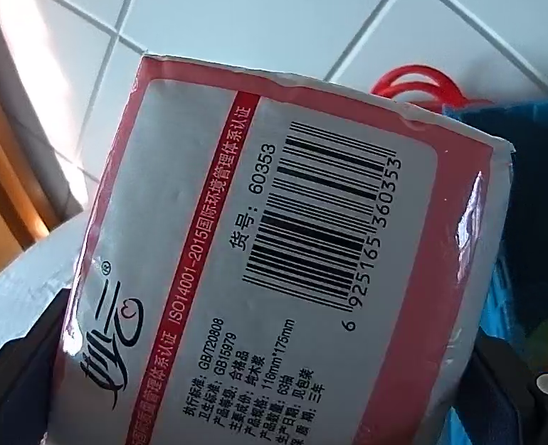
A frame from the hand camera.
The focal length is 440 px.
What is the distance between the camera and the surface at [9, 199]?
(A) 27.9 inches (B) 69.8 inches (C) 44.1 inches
C
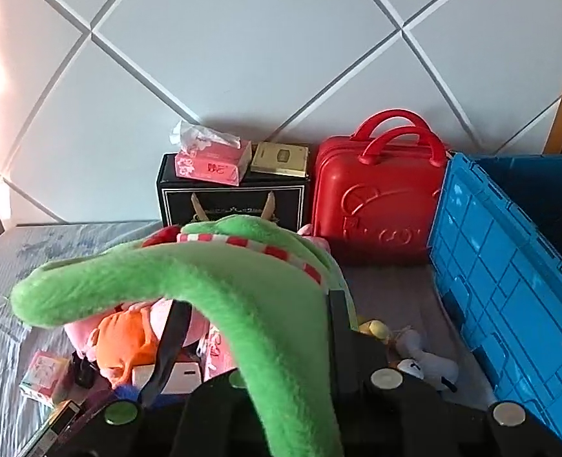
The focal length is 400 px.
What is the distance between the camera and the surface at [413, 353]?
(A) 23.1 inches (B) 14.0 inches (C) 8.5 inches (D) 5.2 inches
A
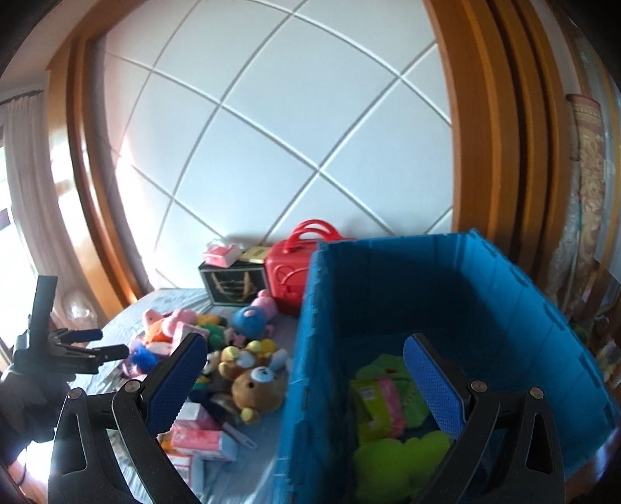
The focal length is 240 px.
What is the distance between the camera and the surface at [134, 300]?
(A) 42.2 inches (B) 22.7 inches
A
